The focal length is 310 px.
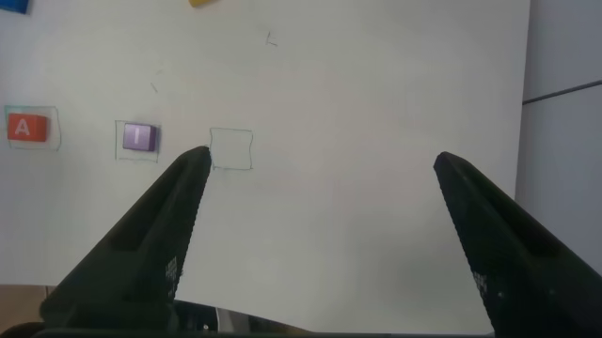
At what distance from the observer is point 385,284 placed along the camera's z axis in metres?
0.378

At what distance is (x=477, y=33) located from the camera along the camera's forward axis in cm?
37.5

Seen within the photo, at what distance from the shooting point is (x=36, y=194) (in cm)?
35.2

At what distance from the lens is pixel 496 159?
38.2 centimetres

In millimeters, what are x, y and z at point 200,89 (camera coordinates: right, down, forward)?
(-115, -98, 359)

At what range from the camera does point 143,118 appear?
0.356 m

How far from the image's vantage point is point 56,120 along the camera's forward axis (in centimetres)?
35.0

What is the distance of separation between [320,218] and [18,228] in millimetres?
354

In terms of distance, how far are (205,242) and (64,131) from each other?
0.208 m

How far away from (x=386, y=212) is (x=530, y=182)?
0.650ft

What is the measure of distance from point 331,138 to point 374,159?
0.193 feet

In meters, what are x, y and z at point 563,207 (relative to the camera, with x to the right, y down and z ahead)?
(0.306, 0.041, 0.349)

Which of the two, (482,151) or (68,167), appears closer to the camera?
(68,167)

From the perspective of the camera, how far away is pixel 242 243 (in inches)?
14.48

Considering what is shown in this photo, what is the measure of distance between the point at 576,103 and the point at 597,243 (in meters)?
0.152

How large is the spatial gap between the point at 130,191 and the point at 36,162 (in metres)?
0.111

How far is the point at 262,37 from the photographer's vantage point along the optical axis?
1.184 feet

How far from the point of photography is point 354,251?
37.5 cm

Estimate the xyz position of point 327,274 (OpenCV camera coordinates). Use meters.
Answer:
(0.036, 0.126, 0.374)
